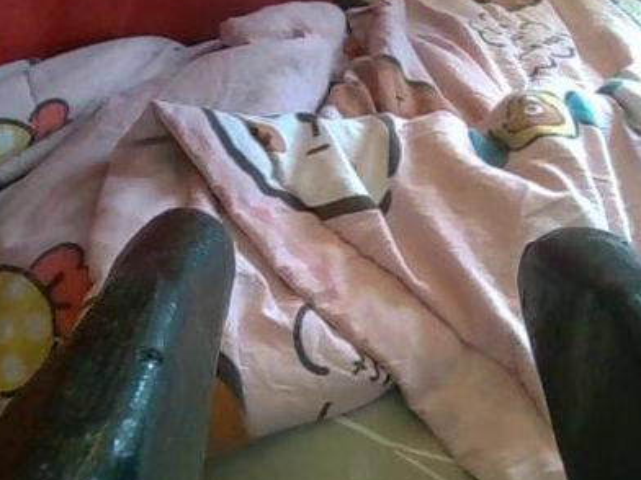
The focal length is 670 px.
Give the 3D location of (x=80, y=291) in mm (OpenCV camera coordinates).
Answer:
(-127, 27, 348)

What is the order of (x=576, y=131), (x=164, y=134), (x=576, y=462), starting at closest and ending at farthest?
1. (x=576, y=462)
2. (x=164, y=134)
3. (x=576, y=131)

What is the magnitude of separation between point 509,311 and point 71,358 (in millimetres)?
337

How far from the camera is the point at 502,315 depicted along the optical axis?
1.206 feet

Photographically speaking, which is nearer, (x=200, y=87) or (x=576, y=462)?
(x=576, y=462)

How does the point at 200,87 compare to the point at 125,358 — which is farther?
the point at 200,87

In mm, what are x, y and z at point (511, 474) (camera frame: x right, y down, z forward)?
(100, 123, 347)

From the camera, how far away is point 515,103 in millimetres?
486

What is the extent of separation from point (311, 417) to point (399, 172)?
0.569 feet

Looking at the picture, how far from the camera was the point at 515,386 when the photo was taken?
14.25 inches

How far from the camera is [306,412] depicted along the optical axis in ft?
1.175

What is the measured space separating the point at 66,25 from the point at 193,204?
7.36 inches

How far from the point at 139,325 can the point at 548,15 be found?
3.030 ft

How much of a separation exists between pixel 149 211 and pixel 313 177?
0.353 feet

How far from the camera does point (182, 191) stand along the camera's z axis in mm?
391

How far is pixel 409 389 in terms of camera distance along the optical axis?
36.8cm

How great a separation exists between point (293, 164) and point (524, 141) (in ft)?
0.538

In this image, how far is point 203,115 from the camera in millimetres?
418

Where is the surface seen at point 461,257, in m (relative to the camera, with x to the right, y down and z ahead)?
(0.083, 0.010, 0.391)

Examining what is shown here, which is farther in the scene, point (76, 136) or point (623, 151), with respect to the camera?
point (623, 151)

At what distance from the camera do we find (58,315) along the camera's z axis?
1.136ft

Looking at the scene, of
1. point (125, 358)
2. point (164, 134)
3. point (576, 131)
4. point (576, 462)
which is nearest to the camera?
point (125, 358)

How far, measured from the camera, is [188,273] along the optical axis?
82mm
